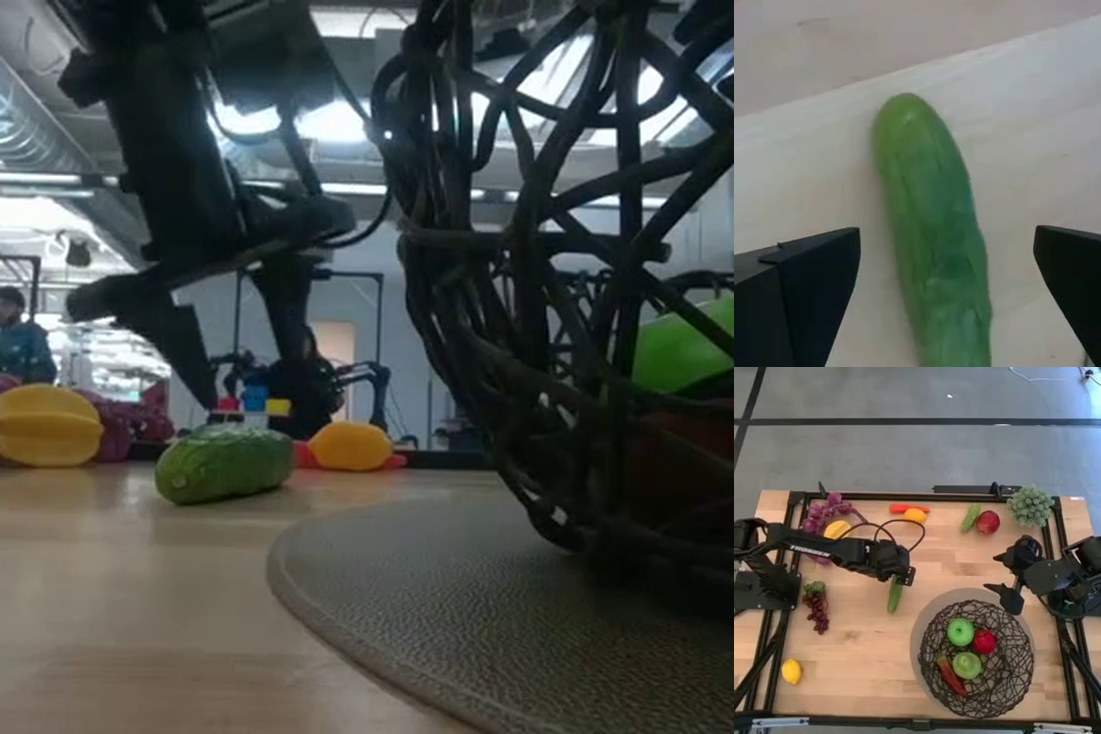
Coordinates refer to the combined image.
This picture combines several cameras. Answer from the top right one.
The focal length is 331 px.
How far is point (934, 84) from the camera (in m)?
0.16
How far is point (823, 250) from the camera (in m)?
0.08
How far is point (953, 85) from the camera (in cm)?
16.4
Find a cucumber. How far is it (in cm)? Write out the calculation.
Location: (931, 234)
Endpoints: (894, 240), (976, 224)
Size in pixels = √((976 − 894)² + (240 − 224)²) = 84 px
True size ≈ 3.5 cm
Depth = focal length × true size / size in pixels = 331 × 3.5 / 84 = 13.8 cm
